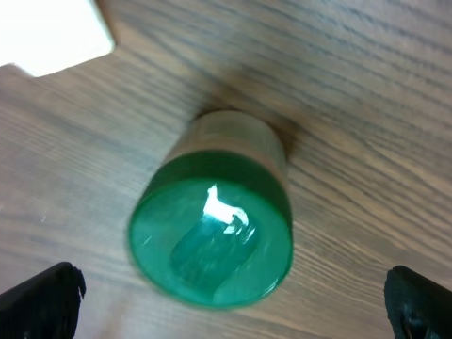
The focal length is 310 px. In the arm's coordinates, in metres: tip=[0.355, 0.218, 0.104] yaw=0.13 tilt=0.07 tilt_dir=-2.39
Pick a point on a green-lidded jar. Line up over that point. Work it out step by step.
Green-lidded jar: pixel (211, 225)
Spot straight below the gripper: (242, 237)
Error right in the picture ≈ -0.012 m
Error up in the picture ≈ 0.005 m
Picture right, in the arm's axes = (cos(yaw), sin(yaw)) = (cos(0.13), sin(0.13)) = (0.992, 0.130)
Picture up, in the arm's axes = (-sin(yaw), cos(yaw)) = (-0.130, 0.992)
Move = error right * picture right + error up * picture up = -0.012 * (0.992, 0.130) + 0.005 * (-0.130, 0.992) = (-0.013, 0.003) m
Target = tip + move = (0.355, 0.218) + (-0.013, 0.003) = (0.342, 0.221) m
Length of the move = sqrt((-0.013)^2 + 0.003^2) = 0.013 m
Already lined up (within 0.02 m)? 0.013 < 0.02, so yes
